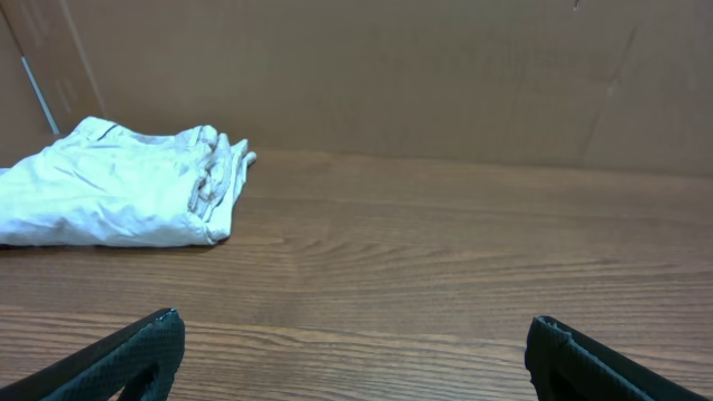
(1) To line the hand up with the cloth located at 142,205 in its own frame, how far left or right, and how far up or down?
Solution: left by 209 mm and down by 84 mm
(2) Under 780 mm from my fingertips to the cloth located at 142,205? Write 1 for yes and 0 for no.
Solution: 1
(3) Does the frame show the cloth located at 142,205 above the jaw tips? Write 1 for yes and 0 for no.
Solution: 1
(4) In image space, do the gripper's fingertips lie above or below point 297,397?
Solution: above
